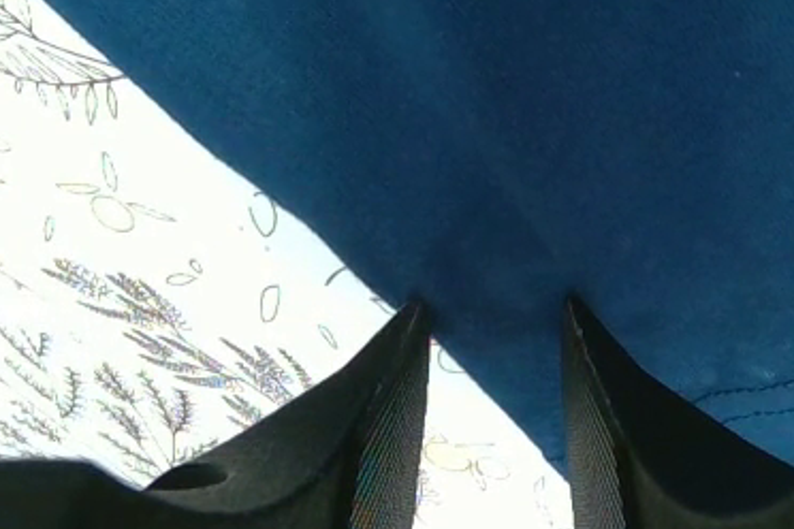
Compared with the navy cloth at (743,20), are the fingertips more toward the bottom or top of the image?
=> The fingertips are closer to the bottom edge than the navy cloth at (743,20).
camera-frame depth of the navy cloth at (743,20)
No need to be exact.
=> Its depth is about 4 inches.
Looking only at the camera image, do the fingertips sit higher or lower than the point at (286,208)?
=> The fingertips are lower in the camera image.
